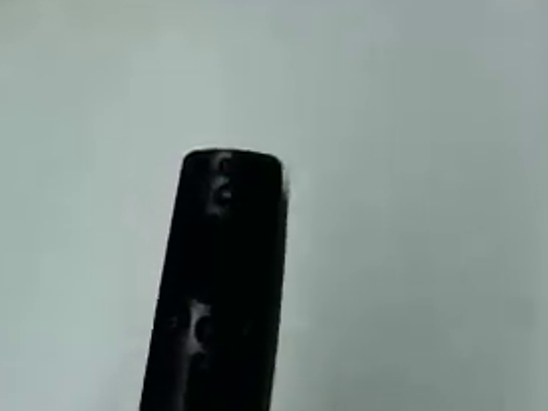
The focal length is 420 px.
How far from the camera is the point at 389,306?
160mm

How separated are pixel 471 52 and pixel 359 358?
0.204 meters

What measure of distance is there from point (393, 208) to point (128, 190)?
0.115 m

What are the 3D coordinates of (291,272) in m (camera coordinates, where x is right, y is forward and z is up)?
(0.007, 0.163, -0.026)

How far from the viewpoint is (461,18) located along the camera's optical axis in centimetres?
25.7

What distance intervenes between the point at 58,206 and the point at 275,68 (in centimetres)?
12.7

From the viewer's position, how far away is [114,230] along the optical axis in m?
0.164

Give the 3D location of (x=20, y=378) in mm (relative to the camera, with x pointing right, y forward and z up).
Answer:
(-96, 131, -66)

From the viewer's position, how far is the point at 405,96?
0.696ft

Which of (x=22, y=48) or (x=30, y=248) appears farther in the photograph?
(x=22, y=48)

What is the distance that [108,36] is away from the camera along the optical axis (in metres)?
0.220

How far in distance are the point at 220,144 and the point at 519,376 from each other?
168 mm

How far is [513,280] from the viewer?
17.1 centimetres

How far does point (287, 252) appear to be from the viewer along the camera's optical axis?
166mm

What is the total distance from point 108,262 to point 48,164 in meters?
0.061

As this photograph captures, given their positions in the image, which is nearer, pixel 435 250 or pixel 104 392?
pixel 104 392

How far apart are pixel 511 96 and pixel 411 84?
2.87 inches

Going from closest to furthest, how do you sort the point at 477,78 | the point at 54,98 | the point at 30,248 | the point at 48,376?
the point at 48,376 → the point at 30,248 → the point at 54,98 → the point at 477,78

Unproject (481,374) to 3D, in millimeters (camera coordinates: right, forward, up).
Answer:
(90, 151, -64)

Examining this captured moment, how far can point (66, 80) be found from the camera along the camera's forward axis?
7.96 inches

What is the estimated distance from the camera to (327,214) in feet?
0.575

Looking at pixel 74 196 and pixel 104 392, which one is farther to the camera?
pixel 74 196

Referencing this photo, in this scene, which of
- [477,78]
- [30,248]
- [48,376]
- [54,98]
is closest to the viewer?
[48,376]
